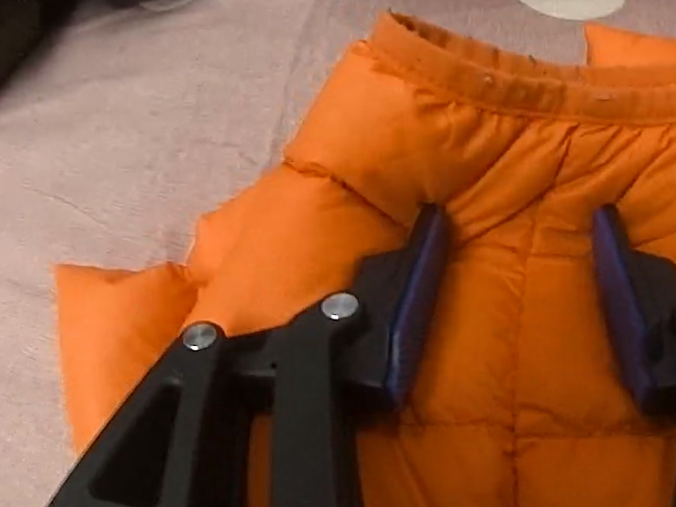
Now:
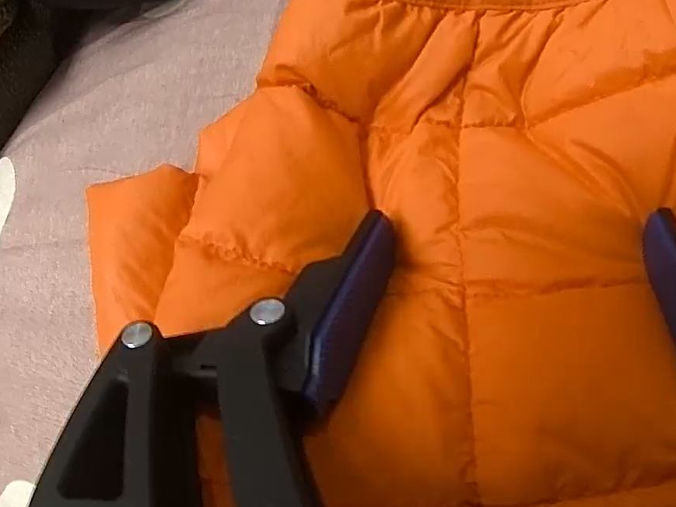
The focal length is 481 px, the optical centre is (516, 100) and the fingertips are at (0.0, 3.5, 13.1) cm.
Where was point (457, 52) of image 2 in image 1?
[532, 170]
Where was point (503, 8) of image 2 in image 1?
[601, 123]
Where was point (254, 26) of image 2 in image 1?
[271, 52]
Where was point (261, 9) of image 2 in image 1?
[282, 30]
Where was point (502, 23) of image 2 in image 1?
[598, 142]
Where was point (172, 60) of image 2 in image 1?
[168, 76]
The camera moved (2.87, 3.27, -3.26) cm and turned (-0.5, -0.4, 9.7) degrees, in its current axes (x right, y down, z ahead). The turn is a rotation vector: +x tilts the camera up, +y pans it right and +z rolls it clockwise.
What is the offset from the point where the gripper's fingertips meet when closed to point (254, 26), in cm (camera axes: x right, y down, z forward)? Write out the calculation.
Match in image 1: (271, 52)
Lens distortion: too large to triangulate
Depth ≈ 21.0 cm
Right of the camera ≈ -12.9 cm
Down from the camera ≈ -3.7 cm
From the fingertips = (right, down, depth) − fingertips = (-12.9, -3.7, 21.0) − (0.0, 3.5, 13.1) = (-12.9, -7.2, 7.9) cm
Between the fingers? no
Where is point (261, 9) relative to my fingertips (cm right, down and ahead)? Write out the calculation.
Match in image 1: (282, 30)
Lens distortion: too large to triangulate
Depth ≈ 21.9 cm
Right of the camera ≈ -13.1 cm
Down from the camera ≈ -4.6 cm
From the fingertips = (right, down, depth) − fingertips = (-13.1, -4.6, 21.9) − (0.0, 3.5, 13.1) = (-13.1, -8.1, 8.8) cm
Between the fingers? no
